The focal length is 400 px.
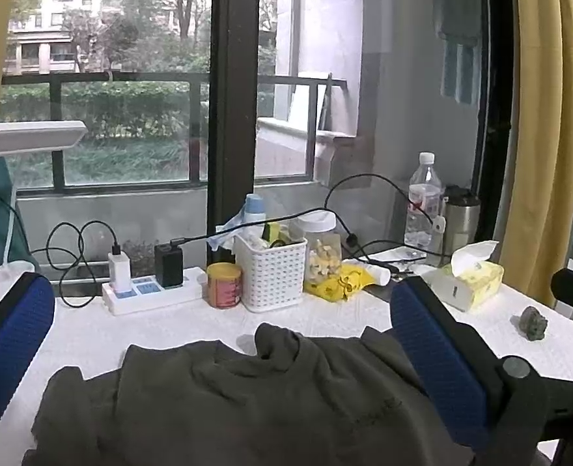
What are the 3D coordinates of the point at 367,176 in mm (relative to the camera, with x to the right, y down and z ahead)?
(183, -121, 884)

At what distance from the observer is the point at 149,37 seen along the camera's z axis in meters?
0.596

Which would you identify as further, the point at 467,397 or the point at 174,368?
the point at 174,368

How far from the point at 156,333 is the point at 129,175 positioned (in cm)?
28.8

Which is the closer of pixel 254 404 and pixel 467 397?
pixel 467 397

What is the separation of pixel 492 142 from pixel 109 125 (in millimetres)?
986

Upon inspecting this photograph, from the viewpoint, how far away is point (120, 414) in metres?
0.380

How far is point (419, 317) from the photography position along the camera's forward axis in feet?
0.327

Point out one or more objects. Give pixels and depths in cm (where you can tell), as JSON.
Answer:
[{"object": "white desk lamp", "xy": [30, 138], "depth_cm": 37.5}, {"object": "power strip", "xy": [155, 294], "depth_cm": 61.2}, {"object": "red tin", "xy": [223, 284], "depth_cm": 62.8}, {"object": "water bottle", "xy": [423, 200]}, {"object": "white slotted basket", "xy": [269, 273], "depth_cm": 62.0}, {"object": "small dark stone", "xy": [534, 322], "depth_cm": 53.4}]

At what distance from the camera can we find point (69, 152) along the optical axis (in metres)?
0.597

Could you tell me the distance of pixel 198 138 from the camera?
707 millimetres

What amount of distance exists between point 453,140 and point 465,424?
107.9 centimetres

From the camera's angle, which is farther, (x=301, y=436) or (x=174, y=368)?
(x=174, y=368)

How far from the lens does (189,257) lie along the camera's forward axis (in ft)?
2.416

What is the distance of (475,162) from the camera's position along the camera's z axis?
1087mm

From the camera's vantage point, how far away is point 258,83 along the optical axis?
0.684 metres

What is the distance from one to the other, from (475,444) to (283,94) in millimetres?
716

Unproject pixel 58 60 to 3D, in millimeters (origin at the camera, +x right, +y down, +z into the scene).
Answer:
(-368, -273, 533)
